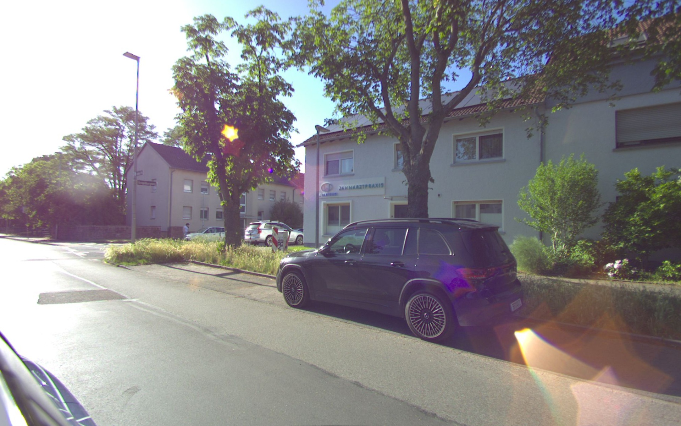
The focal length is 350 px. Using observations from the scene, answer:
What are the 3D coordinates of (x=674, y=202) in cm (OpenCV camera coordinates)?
(921, -26, 959)

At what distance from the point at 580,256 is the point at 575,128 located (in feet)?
16.6

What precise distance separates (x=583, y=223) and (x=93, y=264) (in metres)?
17.8

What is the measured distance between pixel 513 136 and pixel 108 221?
37722mm

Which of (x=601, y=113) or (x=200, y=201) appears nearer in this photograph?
(x=601, y=113)

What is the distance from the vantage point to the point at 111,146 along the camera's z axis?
47.9 metres

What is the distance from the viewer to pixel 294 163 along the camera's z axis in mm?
15819

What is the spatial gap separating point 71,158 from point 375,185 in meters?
40.2

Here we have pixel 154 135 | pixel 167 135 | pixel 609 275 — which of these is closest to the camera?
pixel 609 275

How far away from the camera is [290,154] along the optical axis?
13.8 meters

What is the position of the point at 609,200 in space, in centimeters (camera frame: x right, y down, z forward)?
(962, -39, 1239)

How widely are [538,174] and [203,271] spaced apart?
1282 centimetres

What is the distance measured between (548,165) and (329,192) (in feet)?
35.3

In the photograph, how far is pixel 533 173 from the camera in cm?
1389

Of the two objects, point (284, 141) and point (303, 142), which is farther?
point (303, 142)

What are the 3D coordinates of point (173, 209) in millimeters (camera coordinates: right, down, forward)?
(-16438, -184, 36000)

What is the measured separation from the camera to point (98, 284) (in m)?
8.76

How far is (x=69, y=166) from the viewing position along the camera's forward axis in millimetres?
47903

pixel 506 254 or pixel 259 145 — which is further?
pixel 259 145

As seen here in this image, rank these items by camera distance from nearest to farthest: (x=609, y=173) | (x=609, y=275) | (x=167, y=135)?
1. (x=609, y=275)
2. (x=609, y=173)
3. (x=167, y=135)

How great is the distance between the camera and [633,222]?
10.1m

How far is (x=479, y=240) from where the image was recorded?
477 cm

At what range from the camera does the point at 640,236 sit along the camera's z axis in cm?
983
